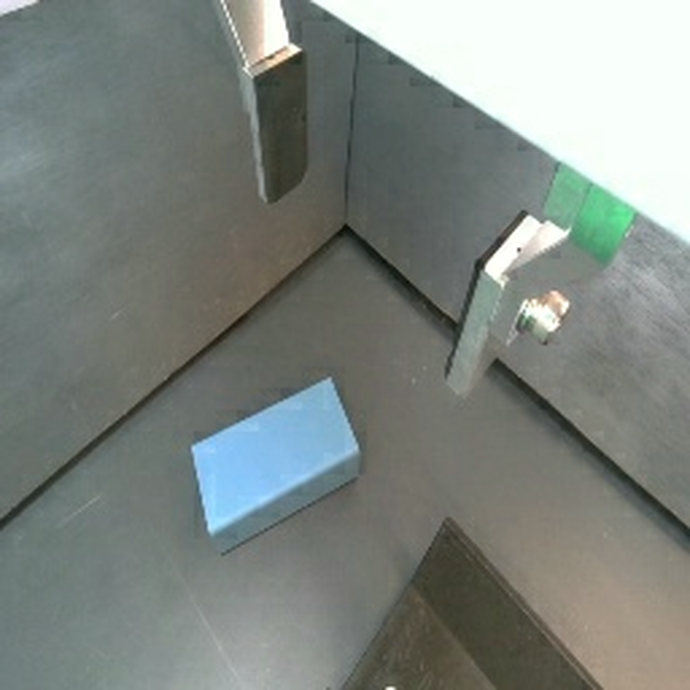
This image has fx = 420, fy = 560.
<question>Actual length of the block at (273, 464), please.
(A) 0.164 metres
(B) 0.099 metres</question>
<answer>B</answer>
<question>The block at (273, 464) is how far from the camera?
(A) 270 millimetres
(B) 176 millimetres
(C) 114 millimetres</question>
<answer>A</answer>
